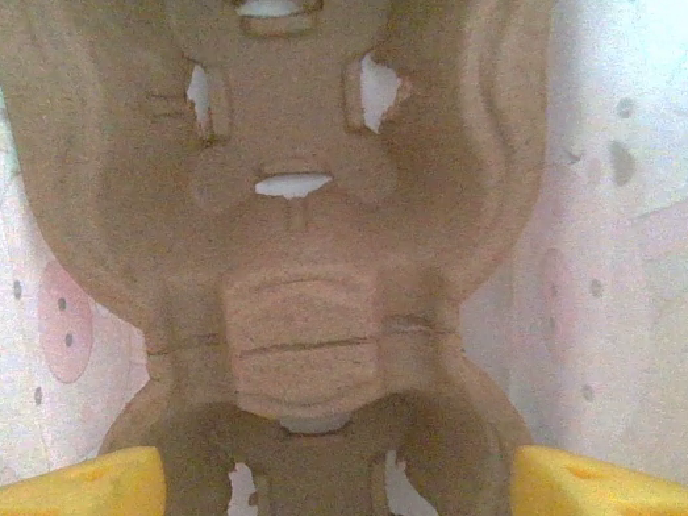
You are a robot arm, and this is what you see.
Tell me which of point (x=578, y=491) and point (x=176, y=266) sits nearer to the lens.
Point (x=578, y=491)
Give the depth of point (x=179, y=296) relative to the camera. I need it in cm. Round it.
10 cm
Which one is more distant from the lens: point (x=159, y=328) or point (x=122, y=486)?
Point (x=159, y=328)
Compute the depth of point (x=26, y=512) in camera coordinates. I need it in cm. Round it.
7 cm
Give the depth of point (x=301, y=53) relative to the camera. I need it in cm. Round it.
12 cm
